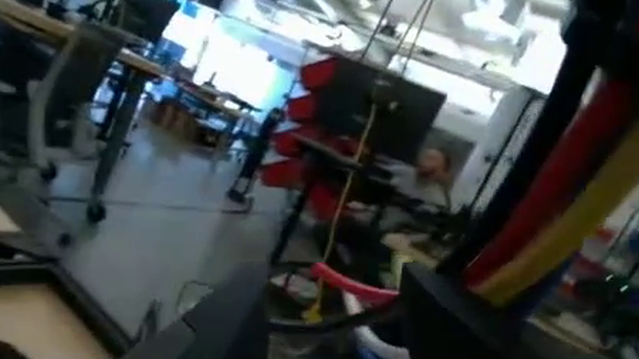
Prompt: point (94, 190) vs point (250, 321), which is further away
(1) point (250, 321)
(2) point (94, 190)
Response: 2

Prompt: Estimate the real-world distance between point (94, 190) and point (203, 95).
(1) 4.93 m
(2) 1.19 m
(3) 3.07 m
(4) 1.91 m
Response: 4

Prompt: Taking 2.7 m as the threshold, is point (179, 81) beyond it from the camera?
(1) Yes
(2) No
Response: 1

Prompt: What's the depth to point (277, 85)?
(1) 7.12 m
(2) 4.68 m
(3) 10.85 m
(4) 3.07 m
Response: 2

